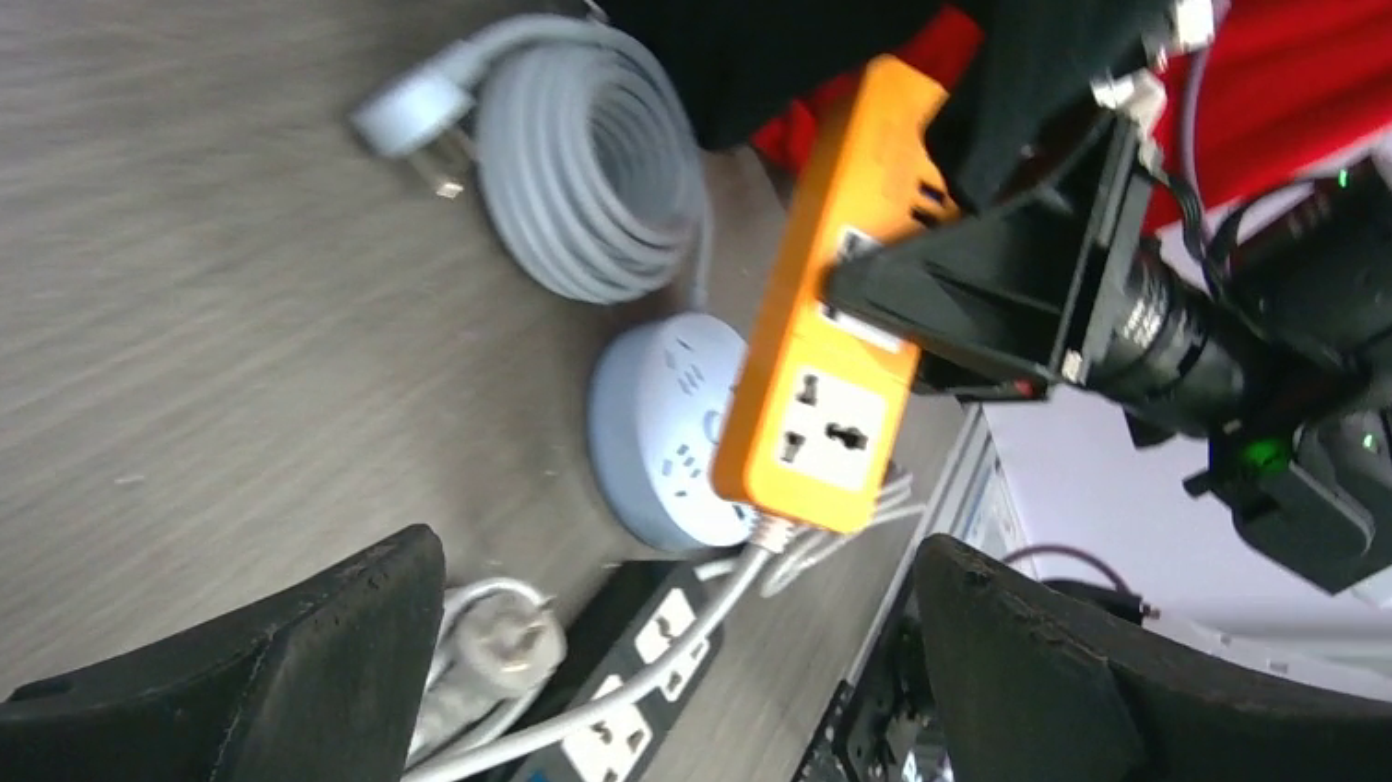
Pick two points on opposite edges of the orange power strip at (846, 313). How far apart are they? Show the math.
Actual span ~ 15.7 cm
Endpoints: (783, 517), (920, 75)
Span in pixels = sqrt((920 - 783)**2 + (517 - 75)**2) = 463 px
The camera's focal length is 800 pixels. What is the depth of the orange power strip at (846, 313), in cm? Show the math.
Depth = focal length * actual span / span in pixels = 800 * 15.7 / 463 = 27.1 cm
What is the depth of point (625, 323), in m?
0.372
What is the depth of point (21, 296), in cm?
19.4
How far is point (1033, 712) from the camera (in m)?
0.097
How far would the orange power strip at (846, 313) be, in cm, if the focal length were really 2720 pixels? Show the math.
Depth = focal length * actual span / span in pixels = 2720 * 15.7 / 463 = 92.2 cm
